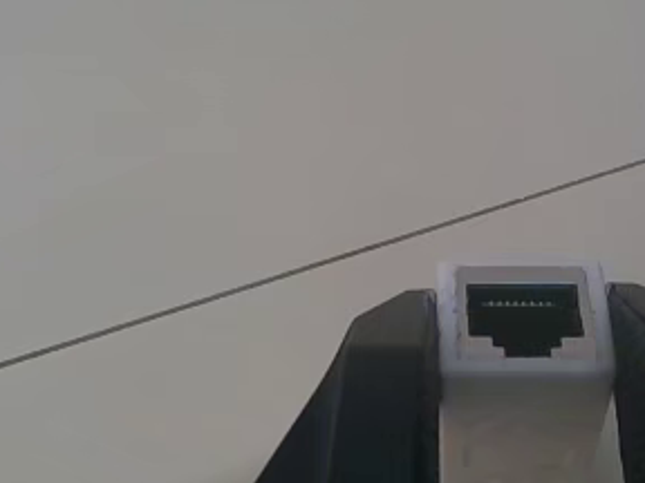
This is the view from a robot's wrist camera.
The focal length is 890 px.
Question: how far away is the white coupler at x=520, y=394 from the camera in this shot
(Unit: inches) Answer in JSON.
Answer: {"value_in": 3.6}

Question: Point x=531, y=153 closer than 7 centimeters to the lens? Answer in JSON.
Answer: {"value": false}

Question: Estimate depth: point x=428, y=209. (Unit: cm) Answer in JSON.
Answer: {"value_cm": 15.2}

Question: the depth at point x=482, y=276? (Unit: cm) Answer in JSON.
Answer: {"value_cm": 9.7}

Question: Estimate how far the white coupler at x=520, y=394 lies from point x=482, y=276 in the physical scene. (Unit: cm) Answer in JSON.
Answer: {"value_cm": 1.4}

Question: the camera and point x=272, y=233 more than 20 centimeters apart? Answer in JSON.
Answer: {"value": false}

